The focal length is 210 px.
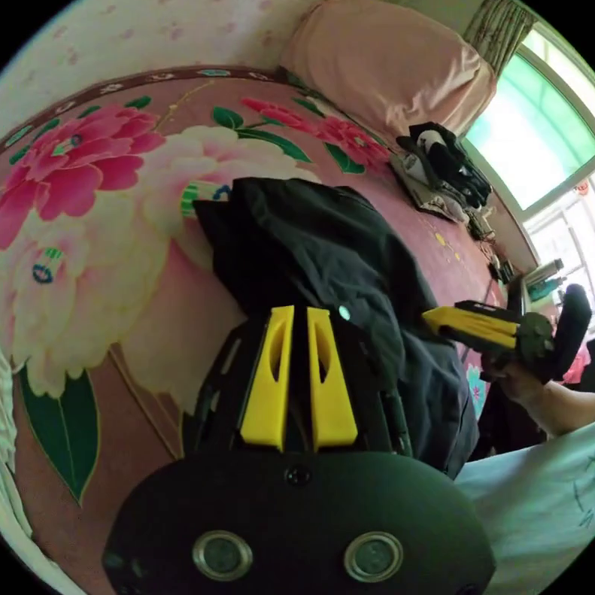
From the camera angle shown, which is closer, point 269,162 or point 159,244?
point 159,244

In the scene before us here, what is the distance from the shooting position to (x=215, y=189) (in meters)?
0.362

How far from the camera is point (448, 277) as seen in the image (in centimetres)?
54.8

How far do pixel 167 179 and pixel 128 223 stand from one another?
0.126 metres

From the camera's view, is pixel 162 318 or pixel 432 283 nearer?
pixel 162 318

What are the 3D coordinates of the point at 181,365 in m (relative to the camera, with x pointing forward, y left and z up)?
(0.227, 0.142, -0.080)

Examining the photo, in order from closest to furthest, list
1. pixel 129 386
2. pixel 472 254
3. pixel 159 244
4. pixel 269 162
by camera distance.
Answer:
1. pixel 129 386
2. pixel 159 244
3. pixel 269 162
4. pixel 472 254

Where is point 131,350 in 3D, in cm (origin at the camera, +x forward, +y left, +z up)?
(21.1, 20.9, -6.2)

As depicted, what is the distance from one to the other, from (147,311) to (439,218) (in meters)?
0.981

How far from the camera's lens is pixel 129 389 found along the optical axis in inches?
7.52

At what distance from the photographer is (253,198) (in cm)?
28.0

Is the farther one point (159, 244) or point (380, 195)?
point (380, 195)

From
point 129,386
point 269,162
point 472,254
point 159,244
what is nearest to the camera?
point 129,386

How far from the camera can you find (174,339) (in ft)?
0.777

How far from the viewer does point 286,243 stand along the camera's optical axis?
25.2 centimetres

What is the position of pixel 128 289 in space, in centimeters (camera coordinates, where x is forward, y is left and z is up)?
(23.8, 23.4, 1.4)

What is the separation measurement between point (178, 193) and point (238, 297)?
9.50 inches

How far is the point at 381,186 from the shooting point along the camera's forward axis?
2.035ft

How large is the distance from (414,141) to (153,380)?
3.341 feet

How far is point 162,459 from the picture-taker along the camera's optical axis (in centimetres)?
16.8

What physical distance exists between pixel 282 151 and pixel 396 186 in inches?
17.08

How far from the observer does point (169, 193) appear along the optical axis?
324 mm

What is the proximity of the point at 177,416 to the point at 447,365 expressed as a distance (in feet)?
1.307
